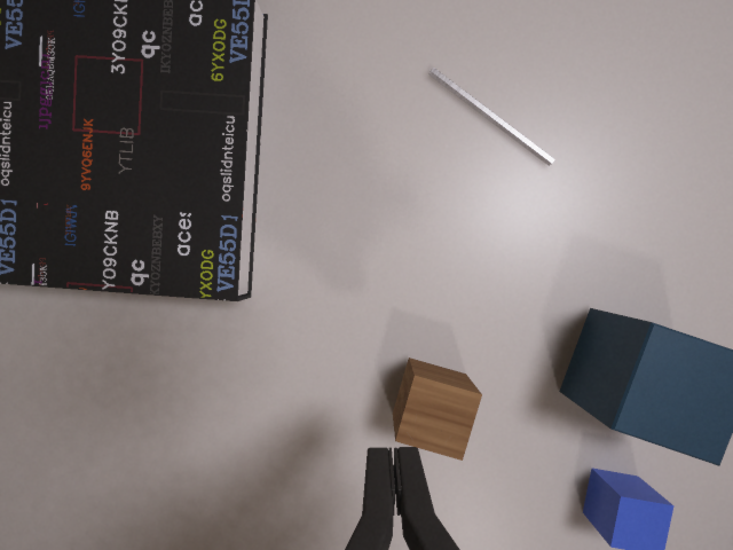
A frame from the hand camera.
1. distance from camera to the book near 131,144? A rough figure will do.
Along the camera's viewing axis, the book near 131,144 is 8 inches out.
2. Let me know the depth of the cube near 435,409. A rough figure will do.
The distance from the camera to the cube near 435,409 is 8 inches.
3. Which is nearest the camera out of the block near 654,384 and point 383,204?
Between the block near 654,384 and point 383,204, the lens is nearest to the block near 654,384.
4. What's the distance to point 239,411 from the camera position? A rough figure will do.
Looking through the camera, point 239,411 is about 9 inches away.
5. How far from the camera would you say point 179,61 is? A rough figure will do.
In this image, the depth of point 179,61 is roughly 8 inches.
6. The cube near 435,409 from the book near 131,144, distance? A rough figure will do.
The distance from the cube near 435,409 to the book near 131,144 is 8 inches.
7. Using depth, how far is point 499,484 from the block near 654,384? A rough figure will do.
The 3D distance between point 499,484 and the block near 654,384 comes to 4 inches.
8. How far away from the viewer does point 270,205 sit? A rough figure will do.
Seen from the camera, point 270,205 lies at a depth of 9 inches.
